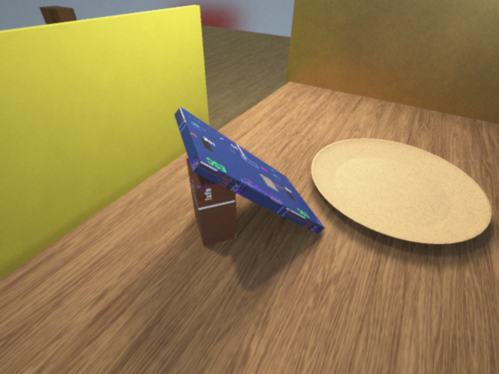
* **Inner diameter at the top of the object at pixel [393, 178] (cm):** 24
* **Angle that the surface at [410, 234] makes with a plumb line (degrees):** 69
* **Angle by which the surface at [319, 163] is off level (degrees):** 27
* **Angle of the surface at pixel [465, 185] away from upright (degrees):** 66
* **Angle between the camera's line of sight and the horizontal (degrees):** 40
